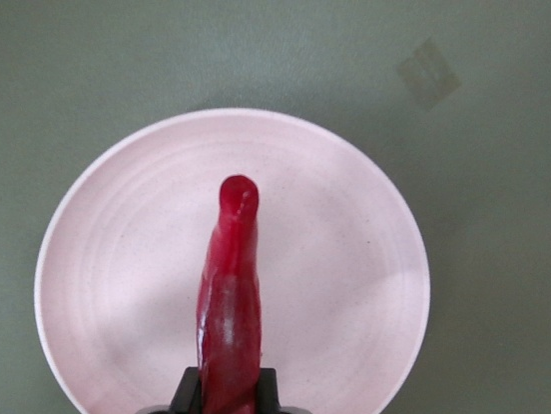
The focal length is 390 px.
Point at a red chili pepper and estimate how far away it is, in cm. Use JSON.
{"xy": [229, 319], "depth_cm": 14.3}
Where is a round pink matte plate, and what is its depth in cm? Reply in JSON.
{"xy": [342, 264], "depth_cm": 21.4}
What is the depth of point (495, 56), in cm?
19.7
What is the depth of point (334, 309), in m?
0.22
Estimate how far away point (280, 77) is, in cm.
19.4
